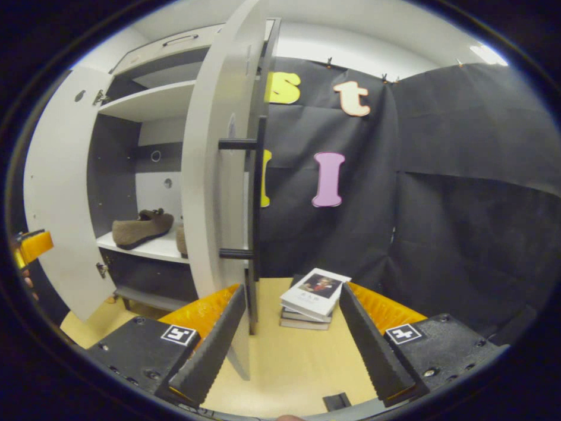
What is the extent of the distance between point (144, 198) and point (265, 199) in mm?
611

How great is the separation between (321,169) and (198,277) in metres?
0.904

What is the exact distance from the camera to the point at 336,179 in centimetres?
99.3

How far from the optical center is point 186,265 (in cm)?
66.0

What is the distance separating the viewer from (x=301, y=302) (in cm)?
57.7

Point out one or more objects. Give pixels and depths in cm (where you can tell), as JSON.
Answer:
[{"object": "black bar handle", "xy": [258, 197]}, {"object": "black cloth wall", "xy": [443, 191], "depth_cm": 67.0}]

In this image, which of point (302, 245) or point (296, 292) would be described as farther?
point (302, 245)

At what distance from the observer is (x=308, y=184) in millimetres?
1000

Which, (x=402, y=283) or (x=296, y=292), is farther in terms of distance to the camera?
(x=402, y=283)

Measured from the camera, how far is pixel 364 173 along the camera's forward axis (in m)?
0.997

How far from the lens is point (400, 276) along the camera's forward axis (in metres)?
0.939

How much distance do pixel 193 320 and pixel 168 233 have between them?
0.541 m

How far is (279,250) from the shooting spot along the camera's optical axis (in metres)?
1.097

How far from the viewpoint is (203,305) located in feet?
0.348

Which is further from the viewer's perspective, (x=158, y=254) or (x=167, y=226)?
(x=167, y=226)

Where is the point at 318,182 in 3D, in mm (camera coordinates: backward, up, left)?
(-998, 172, -204)

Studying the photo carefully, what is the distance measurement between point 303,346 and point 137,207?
86.7 cm

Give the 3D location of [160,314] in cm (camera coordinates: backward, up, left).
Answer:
(-47.6, -41.3, 43.2)
